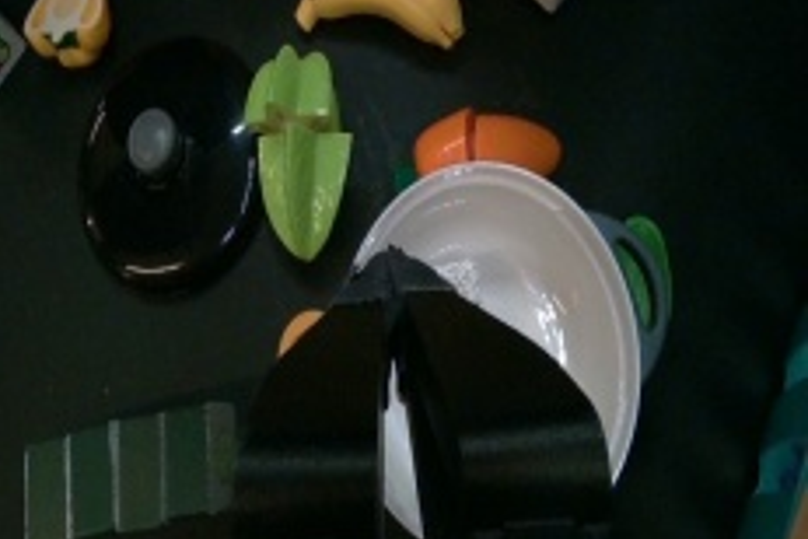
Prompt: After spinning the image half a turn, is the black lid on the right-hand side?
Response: yes

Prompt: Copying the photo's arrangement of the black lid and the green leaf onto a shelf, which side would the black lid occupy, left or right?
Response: left

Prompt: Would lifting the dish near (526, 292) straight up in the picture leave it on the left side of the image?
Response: no

